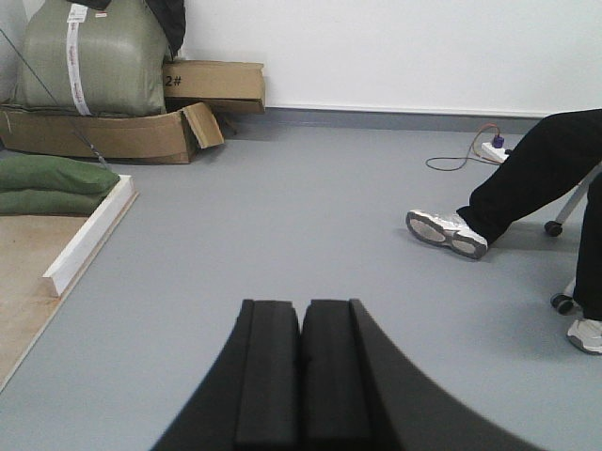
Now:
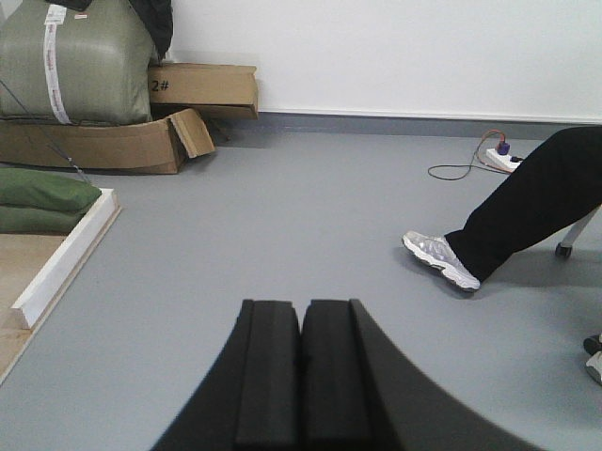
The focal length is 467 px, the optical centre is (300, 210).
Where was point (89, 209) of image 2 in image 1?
[110, 193]
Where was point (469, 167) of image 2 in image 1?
[465, 159]
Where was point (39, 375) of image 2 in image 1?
[68, 335]
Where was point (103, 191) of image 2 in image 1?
[122, 177]
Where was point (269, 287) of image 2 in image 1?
[276, 264]
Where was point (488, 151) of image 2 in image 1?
[484, 145]
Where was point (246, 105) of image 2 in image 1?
[254, 100]
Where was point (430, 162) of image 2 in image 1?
[428, 154]
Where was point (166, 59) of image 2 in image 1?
[179, 56]
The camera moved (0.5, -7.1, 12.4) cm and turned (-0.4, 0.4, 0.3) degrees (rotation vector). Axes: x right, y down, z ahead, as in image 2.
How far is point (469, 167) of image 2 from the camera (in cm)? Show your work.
In image 1: (465, 159)
Lens distortion: small
With the camera's turn undone = (465, 159) rotated by (0.4, -0.4, -0.3) degrees = (461, 155)
Shift in y = 155 - 167 = -12 px
Pixels from centre = 155 - 210 = -55 px
Depth = (focal length * move down - pixels from centre * move ahead) / shift = (467 * (-7.1) - (-55) * 12.4) / (-12) = (-3315.7 - (-682)) / (-12) = -2633.7 / (-12) = 219.5 cm
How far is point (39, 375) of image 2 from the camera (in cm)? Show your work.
In image 1: (68, 335)
Lens distortion: small
With the camera's turn undone = (68, 335) rotated by (0.4, -0.4, -0.3) degrees = (65, 333)
Shift in y = 333 - 375 = -42 px
Pixels from centre = 333 - 210 = 123 px
Depth = (focal length * move down - pixels from centre * move ahead) / shift = (467 * (-7.1) - 123 * 12.4) / (-42) = (-3315.7 - 1525.2) / (-42) = -4840.9 / (-42) = 115.3 cm
